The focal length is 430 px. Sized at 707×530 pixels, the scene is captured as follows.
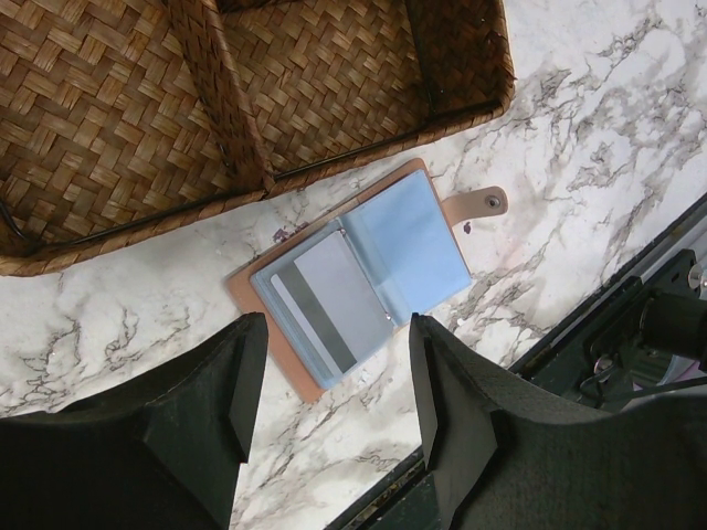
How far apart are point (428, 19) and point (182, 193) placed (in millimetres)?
187

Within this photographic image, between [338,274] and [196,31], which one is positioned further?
[338,274]

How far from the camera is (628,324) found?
1.492ft

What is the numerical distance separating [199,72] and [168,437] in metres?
0.197

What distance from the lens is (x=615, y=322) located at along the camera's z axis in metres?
0.446

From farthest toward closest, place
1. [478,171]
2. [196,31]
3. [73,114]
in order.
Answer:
[478,171] → [73,114] → [196,31]

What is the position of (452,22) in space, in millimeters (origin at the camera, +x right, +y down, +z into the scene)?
(57, -147, 255)

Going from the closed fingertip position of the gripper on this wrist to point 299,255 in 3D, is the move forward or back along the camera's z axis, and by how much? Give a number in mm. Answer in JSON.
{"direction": "forward", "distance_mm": 121}

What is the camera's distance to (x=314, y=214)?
0.281 metres

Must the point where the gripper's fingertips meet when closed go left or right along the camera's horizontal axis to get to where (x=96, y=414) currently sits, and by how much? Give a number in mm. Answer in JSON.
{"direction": "left", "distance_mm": 33}

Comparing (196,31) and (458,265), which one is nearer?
(196,31)

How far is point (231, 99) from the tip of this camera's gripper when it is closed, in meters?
0.112

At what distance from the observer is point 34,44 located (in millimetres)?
202

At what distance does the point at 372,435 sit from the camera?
33.1cm

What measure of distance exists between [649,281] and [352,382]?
1.206 ft

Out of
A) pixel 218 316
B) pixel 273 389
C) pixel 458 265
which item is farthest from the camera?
pixel 458 265

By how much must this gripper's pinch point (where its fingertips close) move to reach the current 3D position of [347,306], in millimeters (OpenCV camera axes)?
(0, 5, 139)

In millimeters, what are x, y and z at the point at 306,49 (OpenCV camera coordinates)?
(-31, -134, 261)

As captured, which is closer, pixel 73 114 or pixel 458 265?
pixel 73 114

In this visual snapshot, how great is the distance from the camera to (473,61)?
25.4 centimetres

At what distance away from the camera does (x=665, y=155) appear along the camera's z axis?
1.499 ft

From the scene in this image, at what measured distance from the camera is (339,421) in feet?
1.033

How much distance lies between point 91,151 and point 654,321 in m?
0.513

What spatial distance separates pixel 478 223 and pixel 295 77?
0.179 m

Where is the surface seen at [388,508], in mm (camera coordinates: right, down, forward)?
(26, 195, 353)

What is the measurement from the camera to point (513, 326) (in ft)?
1.266

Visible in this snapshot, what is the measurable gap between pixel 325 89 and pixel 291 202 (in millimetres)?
74
